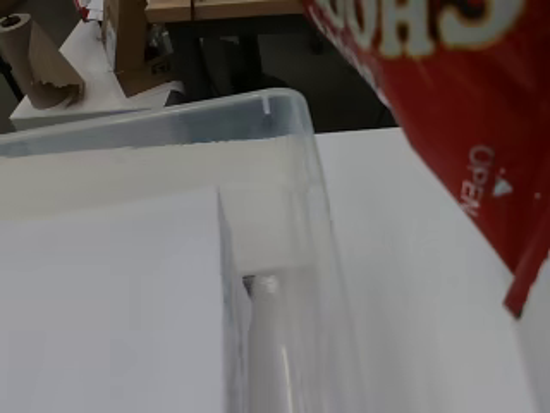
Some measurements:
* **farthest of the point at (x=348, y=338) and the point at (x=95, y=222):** the point at (x=95, y=222)
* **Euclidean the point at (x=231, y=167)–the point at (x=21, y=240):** 16.2 centimeters
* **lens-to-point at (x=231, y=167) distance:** 40.1 centimeters
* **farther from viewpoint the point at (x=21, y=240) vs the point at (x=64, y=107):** the point at (x=64, y=107)
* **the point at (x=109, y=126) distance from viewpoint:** 37.4 centimeters
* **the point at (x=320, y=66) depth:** 212.6 centimeters
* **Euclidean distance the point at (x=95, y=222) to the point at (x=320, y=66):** 186.0 centimeters
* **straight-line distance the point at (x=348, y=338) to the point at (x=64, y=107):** 114.4 centimeters
